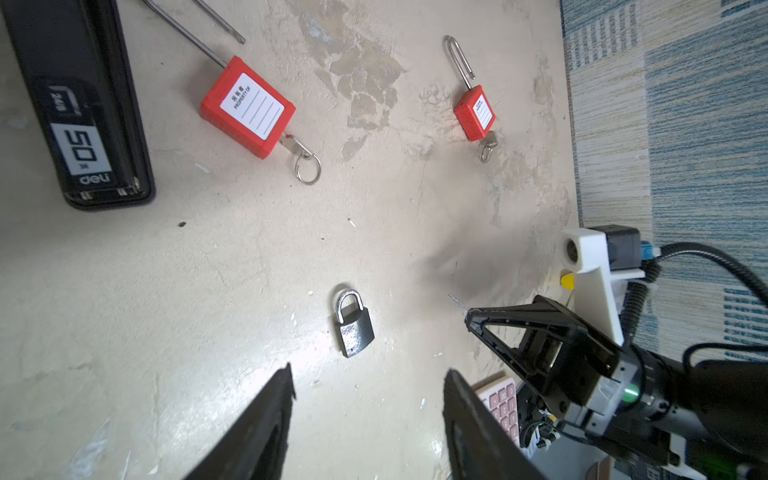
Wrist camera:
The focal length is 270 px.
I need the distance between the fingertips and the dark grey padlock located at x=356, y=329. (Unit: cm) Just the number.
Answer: 14.0
